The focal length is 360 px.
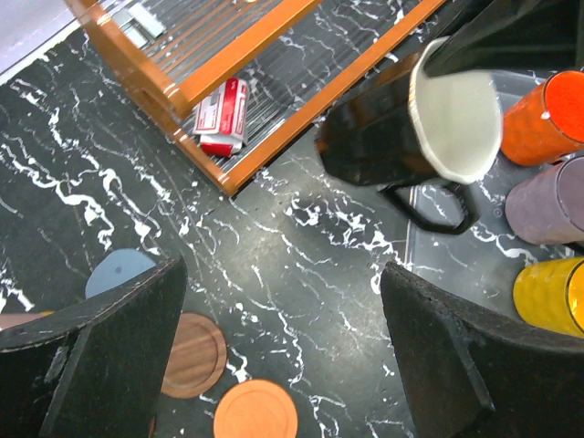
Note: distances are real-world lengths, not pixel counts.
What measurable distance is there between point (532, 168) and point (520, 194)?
7.4 centimetres

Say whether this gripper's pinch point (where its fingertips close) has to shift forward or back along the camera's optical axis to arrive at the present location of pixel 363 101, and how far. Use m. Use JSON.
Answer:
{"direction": "forward", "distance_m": 0.074}

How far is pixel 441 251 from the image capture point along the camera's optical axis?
0.436m

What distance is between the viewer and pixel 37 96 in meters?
0.433

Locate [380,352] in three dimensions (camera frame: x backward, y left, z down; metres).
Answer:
(-0.409, -0.109, 0.150)

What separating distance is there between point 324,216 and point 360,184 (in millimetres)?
177

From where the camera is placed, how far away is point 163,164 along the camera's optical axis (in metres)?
0.429

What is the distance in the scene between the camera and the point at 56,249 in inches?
15.81

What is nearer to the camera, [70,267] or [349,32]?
[70,267]

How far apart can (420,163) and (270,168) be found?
0.259 meters

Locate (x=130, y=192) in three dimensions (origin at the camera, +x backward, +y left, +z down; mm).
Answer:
(-420, 183, -33)

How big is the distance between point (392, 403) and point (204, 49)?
0.408m

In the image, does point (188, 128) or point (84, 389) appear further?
point (188, 128)

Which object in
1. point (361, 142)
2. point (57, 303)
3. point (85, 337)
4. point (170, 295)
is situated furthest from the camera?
point (57, 303)

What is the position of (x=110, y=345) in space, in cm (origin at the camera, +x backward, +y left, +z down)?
(-8.7, 4.3, 3.0)

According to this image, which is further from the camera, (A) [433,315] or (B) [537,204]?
(B) [537,204]

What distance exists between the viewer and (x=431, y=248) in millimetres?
435

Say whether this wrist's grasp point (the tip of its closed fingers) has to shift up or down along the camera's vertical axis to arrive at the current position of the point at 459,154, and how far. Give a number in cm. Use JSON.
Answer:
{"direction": "up", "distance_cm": 6.2}

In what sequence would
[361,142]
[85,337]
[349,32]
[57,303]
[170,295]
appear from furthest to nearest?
1. [349,32]
2. [57,303]
3. [361,142]
4. [170,295]
5. [85,337]

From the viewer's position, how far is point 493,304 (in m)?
0.429

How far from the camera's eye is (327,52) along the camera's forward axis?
472 mm

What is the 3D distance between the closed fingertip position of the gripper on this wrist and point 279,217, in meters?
0.280

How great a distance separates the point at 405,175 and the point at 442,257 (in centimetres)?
25.9

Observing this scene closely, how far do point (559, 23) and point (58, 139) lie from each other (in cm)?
47.7

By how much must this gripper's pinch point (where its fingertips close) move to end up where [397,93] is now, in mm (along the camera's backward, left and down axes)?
(-47, -64, -89)

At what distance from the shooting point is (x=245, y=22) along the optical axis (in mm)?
298

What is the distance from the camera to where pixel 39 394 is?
0.205 feet
